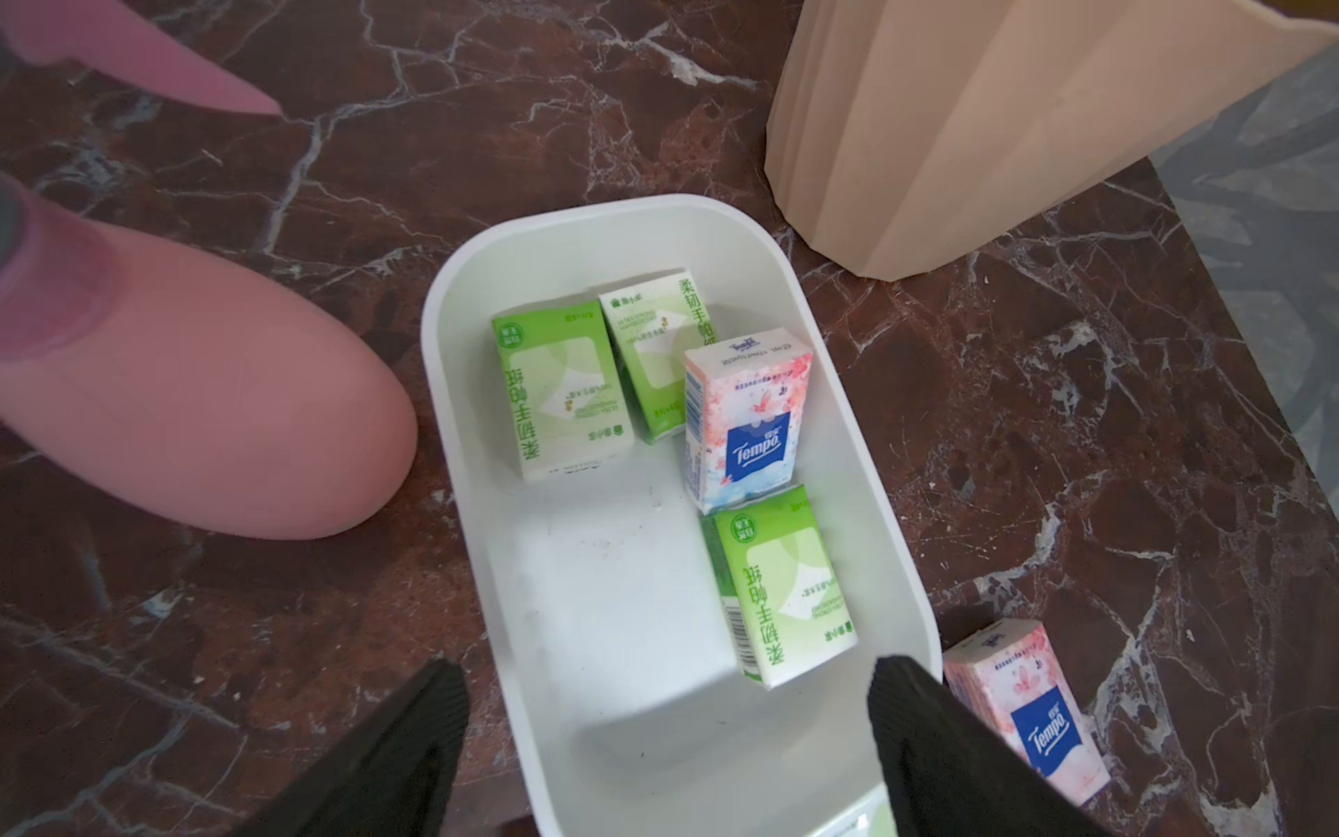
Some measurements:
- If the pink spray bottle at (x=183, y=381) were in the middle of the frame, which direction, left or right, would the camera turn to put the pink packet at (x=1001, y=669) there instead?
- right
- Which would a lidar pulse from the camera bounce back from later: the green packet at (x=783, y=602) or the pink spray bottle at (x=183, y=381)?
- the green packet
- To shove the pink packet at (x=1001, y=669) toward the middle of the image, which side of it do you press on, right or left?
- right
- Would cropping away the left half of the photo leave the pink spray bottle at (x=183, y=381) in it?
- no
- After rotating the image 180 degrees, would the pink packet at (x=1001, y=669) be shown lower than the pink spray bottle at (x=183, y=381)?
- no
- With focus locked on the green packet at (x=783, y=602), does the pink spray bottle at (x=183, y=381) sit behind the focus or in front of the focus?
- in front of the focus
